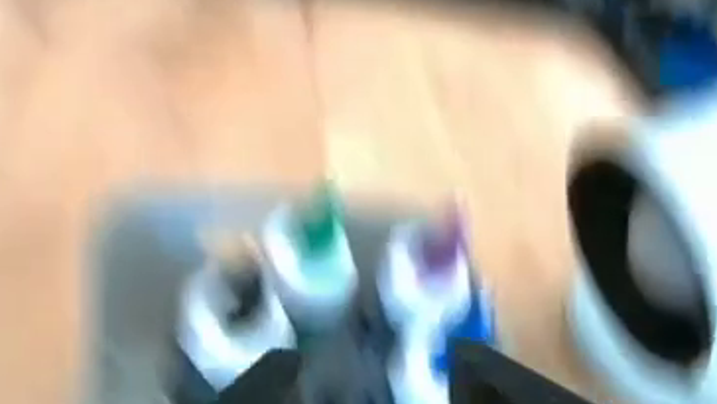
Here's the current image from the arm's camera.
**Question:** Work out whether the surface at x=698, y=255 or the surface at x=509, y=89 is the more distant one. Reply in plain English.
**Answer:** The surface at x=509, y=89 is more distant.

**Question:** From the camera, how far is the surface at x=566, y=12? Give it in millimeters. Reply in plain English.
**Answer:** About 644mm from the camera.

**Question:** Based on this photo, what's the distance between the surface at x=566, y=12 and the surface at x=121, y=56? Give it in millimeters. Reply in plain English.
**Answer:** approx 431mm

